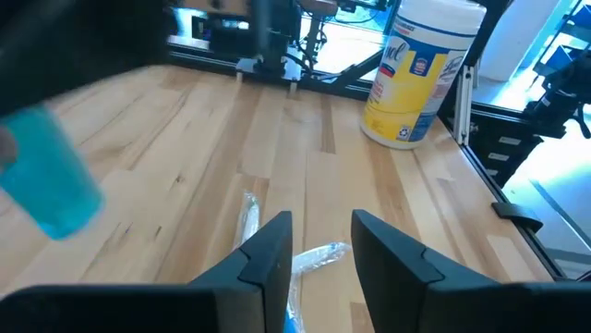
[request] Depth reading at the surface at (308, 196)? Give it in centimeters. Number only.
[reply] 35.1
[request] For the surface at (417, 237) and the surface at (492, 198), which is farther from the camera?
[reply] surface at (492, 198)
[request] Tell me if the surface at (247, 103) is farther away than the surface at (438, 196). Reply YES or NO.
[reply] YES
